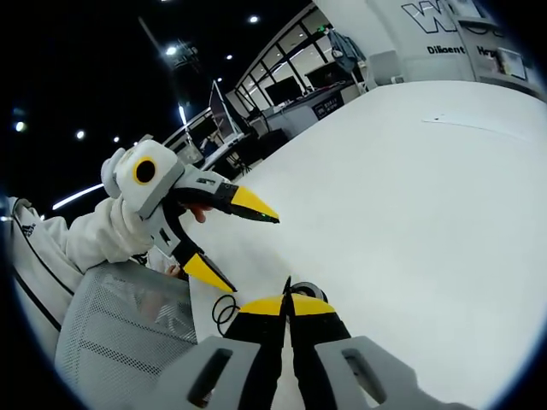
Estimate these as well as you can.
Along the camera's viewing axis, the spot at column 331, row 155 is 14.7 inches out.
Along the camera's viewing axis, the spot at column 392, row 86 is 24.5 inches out.
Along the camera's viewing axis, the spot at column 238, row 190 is 6.7 inches out.
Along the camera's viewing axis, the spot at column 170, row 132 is 155.4 inches out.
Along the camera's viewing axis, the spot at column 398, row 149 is 10.0 inches out.
